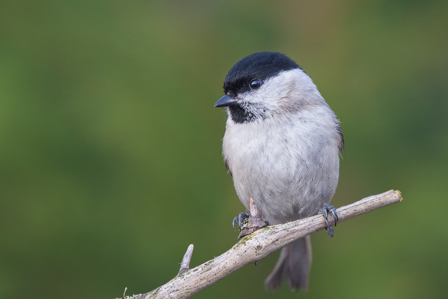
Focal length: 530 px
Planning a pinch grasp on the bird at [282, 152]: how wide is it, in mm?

54 mm

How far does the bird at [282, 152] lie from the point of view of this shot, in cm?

22.4 cm

